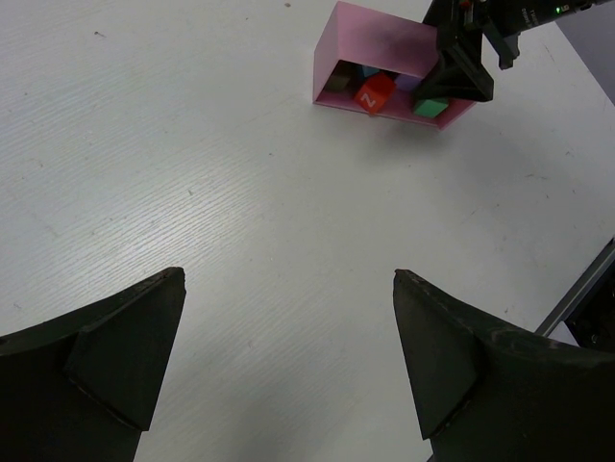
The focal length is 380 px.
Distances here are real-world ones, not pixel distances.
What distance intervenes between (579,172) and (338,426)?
47.6 cm

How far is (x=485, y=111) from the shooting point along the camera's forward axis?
1.610 feet

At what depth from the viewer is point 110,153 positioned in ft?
1.121

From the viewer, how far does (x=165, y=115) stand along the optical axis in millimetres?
364

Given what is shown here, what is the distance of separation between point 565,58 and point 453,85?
34.4cm

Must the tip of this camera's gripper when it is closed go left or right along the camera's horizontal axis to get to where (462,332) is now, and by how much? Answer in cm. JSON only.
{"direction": "right", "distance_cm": 4.3}

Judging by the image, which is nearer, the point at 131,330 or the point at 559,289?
the point at 131,330

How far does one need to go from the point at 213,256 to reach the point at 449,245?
26.4 cm

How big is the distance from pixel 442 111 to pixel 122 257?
1.236 ft

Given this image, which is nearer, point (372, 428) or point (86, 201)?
point (86, 201)

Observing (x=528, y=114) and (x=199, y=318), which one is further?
(x=528, y=114)

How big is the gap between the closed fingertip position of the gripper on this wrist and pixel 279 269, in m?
0.219

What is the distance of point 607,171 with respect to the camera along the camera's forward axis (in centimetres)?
54.0

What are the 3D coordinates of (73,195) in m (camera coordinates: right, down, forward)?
(-0.197, -0.034, 0.326)

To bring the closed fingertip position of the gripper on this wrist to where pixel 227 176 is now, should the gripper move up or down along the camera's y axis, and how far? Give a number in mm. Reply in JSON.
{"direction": "up", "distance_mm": 73}

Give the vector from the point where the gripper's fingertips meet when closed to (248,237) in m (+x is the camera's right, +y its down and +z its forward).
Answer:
(-0.045, -0.014, 0.215)

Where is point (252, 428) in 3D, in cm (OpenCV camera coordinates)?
(-4.2, 17.1, 33.1)

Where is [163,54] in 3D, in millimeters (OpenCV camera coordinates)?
(-137, -180, 375)

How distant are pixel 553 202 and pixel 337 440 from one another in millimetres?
409

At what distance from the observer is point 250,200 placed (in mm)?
372

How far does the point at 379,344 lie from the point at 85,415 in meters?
0.333

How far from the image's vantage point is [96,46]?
0.357 m

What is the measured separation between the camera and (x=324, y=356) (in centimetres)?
36.3

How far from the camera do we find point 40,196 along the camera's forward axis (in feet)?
1.043

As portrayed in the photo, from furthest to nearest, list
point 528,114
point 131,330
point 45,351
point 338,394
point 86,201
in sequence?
point 528,114 → point 338,394 → point 86,201 → point 131,330 → point 45,351

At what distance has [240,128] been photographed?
38.4cm

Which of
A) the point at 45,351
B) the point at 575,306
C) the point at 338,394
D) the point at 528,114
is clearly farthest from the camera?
the point at 528,114
